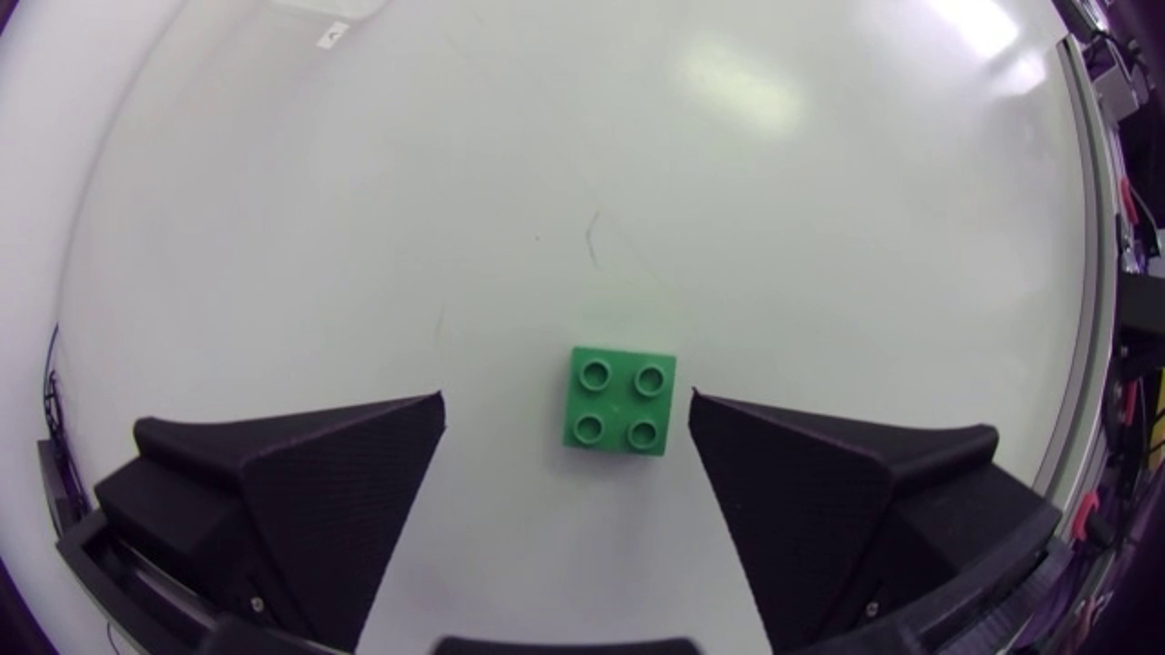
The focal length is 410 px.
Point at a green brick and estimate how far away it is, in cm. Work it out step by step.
Pixel: (619, 395)
Edges: (568, 395), (670, 406)
Apparent span = sqrt((670 - 568)^2 + (406 - 395)^2) = 103 px
Actual span ≈ 3.2 cm
Distance from the camera = focal length * actual span / apparent span = 410 * 3.2 / 103 = 12.7 cm
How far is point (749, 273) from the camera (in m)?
0.14
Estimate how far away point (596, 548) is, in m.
0.14
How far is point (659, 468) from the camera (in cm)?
13.6
